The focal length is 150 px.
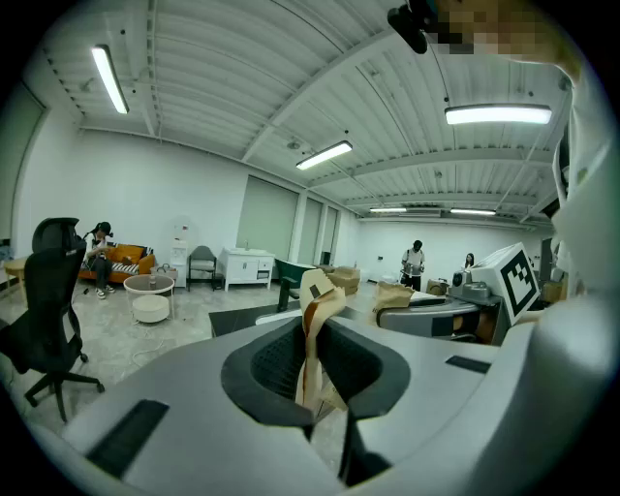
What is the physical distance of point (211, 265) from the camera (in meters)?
2.823

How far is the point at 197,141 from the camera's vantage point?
2159 mm

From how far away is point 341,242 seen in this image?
18.473ft

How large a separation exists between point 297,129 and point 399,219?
469.8cm

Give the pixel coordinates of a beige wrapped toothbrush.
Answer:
(315, 333)

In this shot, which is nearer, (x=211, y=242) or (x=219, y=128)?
(x=219, y=128)

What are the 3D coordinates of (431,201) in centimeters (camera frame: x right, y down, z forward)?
(343.6, -131.8, 343.0)

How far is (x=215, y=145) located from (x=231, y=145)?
0.340 metres

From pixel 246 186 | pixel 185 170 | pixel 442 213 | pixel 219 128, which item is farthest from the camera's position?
pixel 442 213

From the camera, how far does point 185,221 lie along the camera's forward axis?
90.00 inches

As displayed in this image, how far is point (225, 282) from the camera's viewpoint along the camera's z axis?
2.881m

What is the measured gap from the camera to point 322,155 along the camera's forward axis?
227.6 centimetres

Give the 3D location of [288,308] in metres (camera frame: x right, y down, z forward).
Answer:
(-0.147, 0.379, 0.868)

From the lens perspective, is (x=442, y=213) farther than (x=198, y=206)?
Yes

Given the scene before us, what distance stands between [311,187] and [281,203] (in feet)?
3.335

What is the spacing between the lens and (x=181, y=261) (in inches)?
88.61

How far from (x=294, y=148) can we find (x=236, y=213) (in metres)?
2.010

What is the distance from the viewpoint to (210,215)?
110.50 inches
